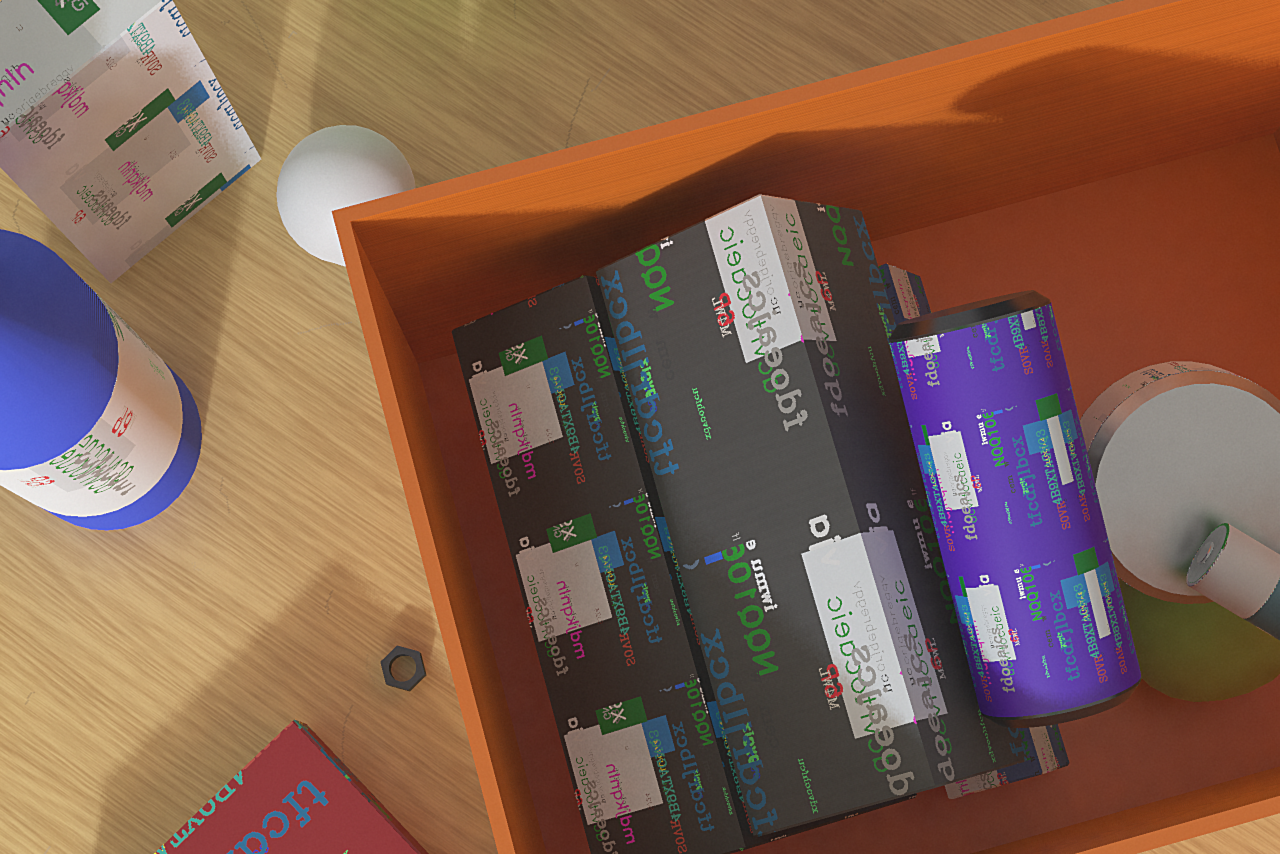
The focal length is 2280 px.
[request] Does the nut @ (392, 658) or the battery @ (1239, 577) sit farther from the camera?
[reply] the nut
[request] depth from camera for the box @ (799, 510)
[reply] 739 mm
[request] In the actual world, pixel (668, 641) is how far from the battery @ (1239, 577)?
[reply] 202 mm
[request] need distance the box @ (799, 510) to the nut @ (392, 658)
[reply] 238 mm
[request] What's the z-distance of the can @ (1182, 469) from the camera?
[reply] 811 mm
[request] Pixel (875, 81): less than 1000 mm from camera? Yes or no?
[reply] yes
